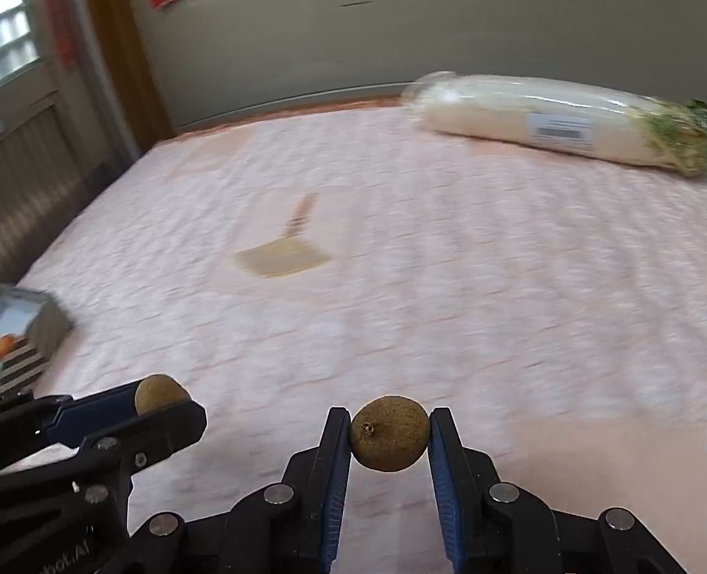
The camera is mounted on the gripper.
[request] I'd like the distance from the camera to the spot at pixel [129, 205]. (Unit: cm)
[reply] 42.4 cm
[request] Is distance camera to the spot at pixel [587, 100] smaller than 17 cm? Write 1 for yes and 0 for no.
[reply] 0
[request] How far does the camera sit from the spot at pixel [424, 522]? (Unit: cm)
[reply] 12.2 cm
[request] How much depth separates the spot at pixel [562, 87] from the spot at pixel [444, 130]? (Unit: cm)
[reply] 8.0 cm
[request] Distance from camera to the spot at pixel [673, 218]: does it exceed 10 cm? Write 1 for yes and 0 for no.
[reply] 1
